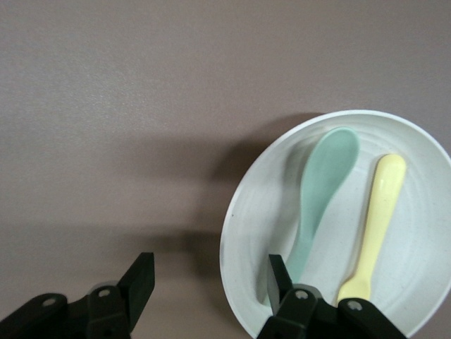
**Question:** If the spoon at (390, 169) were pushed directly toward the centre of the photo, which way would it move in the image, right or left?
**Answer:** left

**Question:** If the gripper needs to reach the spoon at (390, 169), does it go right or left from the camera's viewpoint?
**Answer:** right

